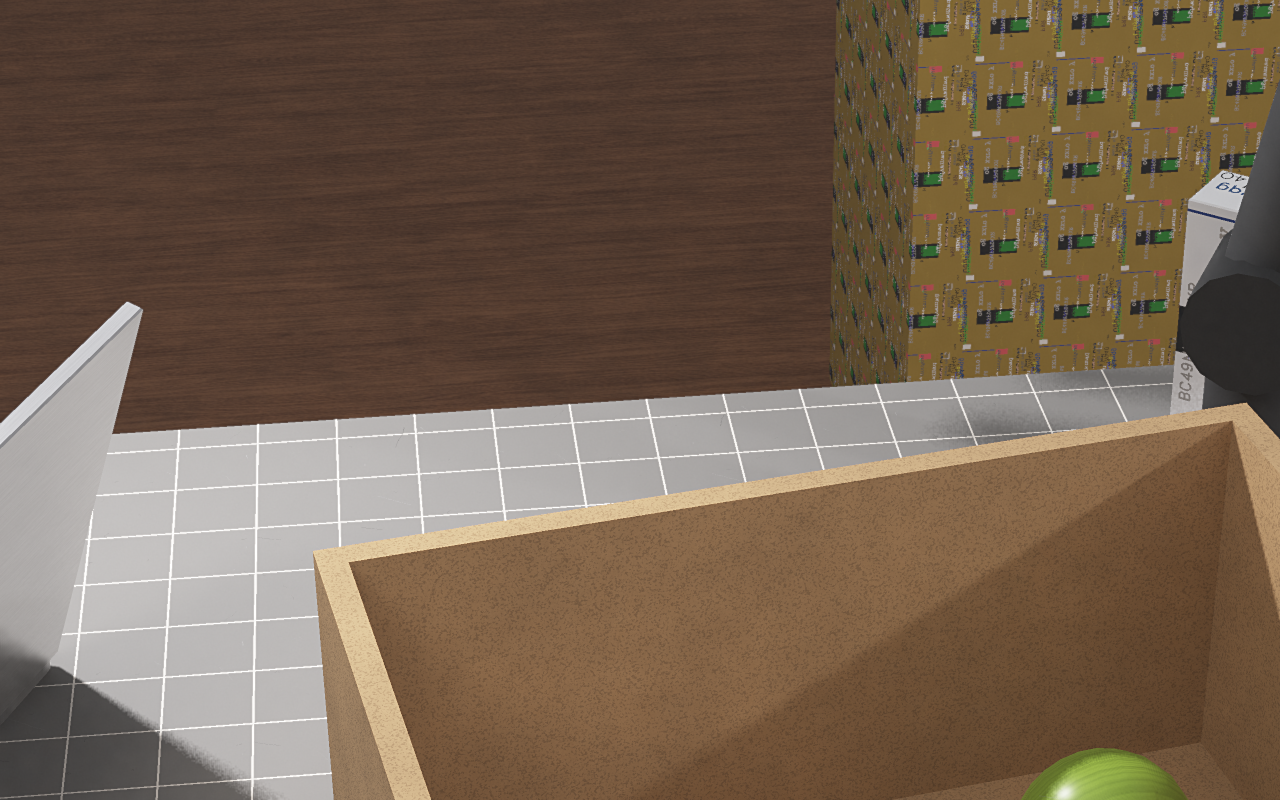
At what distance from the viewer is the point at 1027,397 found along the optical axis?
159.6 centimetres

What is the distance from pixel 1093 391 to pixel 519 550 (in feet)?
1.718

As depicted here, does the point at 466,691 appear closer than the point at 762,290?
Yes

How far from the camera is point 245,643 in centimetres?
140.5

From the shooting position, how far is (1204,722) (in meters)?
1.313

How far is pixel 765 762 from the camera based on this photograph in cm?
125.9

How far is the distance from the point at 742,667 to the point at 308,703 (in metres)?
0.238

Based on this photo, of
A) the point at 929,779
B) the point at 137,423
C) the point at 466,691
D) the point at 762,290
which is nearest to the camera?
the point at 466,691

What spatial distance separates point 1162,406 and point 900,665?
1.278ft

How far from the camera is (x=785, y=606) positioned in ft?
4.006

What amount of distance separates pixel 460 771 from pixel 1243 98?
5.285 feet

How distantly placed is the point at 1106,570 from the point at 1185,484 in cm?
5.0

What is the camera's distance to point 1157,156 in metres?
2.665

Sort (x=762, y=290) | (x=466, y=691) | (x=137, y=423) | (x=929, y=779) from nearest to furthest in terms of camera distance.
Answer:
(x=466, y=691) → (x=929, y=779) → (x=137, y=423) → (x=762, y=290)

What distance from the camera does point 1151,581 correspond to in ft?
4.158

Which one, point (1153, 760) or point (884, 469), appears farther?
point (1153, 760)

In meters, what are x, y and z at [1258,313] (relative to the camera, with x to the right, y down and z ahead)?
(0.272, -0.038, 1.296)

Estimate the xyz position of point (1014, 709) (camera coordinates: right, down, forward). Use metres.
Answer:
(0.163, 0.134, 1.282)

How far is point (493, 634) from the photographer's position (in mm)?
1188

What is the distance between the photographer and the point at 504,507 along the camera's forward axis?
1507 millimetres

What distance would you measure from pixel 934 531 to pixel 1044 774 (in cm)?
10.9

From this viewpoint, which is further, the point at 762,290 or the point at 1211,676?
the point at 762,290

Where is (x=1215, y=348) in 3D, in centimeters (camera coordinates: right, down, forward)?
(25.6, -2.3, 131.3)
